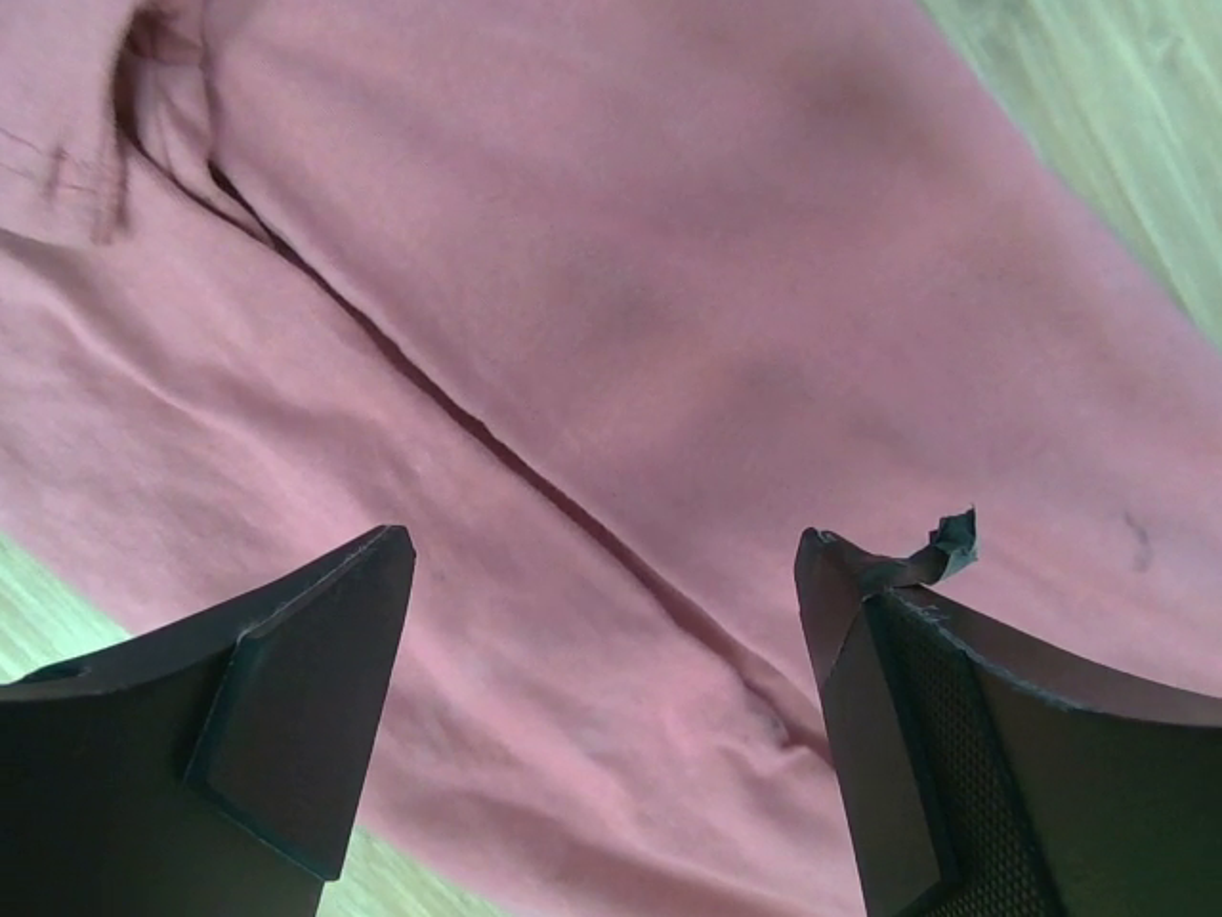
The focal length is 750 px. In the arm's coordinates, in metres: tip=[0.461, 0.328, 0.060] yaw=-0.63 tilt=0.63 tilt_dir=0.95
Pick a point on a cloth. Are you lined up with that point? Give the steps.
Cloth: at (604, 295)
Where the gripper would land if lowered straight down: (603, 497)
Error right in the picture: about 0.000 m
Error up in the picture: about 0.049 m
Picture right, in the arm's axes = (cos(yaw), sin(yaw)) = (cos(-0.63), sin(-0.63)) = (0.808, -0.589)
Picture up, in the arm's axes = (-sin(yaw), cos(yaw)) = (0.589, 0.808)
Move = error right * picture right + error up * picture up = 0.000 * (0.808, -0.589) + 0.049 * (0.589, 0.808) = (0.029, 0.040) m
Goal = tip + move = (0.461, 0.328) + (0.029, 0.040) = (0.490, 0.368) m
Length of the move = sqrt(0.029^2 + 0.040^2) = 0.049 m
Lined up (within 0.02 m)? 0.049 >= 0.02, so no
